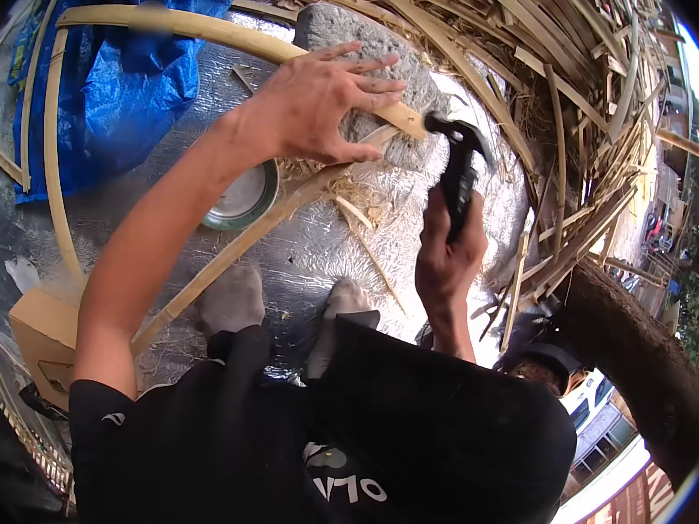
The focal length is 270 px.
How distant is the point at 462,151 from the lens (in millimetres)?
189

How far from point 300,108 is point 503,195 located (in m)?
0.483

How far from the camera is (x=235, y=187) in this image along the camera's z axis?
0.327 meters

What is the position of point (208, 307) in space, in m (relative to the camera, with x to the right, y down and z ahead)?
(-0.216, 0.071, 0.367)

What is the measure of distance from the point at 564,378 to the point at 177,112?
1.089m

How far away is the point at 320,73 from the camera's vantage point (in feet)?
0.607

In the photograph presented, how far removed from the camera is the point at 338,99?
0.193 m

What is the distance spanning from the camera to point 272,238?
14.62 inches

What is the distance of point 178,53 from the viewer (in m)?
0.162

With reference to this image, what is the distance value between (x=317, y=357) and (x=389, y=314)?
0.161m

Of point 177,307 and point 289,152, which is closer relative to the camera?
point 289,152

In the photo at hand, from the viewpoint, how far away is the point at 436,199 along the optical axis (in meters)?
0.225

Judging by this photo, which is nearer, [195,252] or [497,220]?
[195,252]

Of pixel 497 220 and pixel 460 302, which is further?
pixel 497 220

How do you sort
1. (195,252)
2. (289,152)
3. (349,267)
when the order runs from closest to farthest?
(289,152) → (195,252) → (349,267)

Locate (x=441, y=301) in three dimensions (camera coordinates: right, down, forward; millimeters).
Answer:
(90, 39, 252)

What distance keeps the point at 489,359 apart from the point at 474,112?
2.662ft

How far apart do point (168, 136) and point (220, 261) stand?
7.83 inches

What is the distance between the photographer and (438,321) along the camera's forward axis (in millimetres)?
269

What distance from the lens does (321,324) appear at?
0.460 metres

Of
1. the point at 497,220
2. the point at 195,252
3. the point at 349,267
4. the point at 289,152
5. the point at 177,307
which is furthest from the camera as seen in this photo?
the point at 497,220

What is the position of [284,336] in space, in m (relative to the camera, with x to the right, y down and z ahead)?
(-0.114, 0.132, 0.450)

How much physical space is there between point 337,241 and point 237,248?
0.595 ft
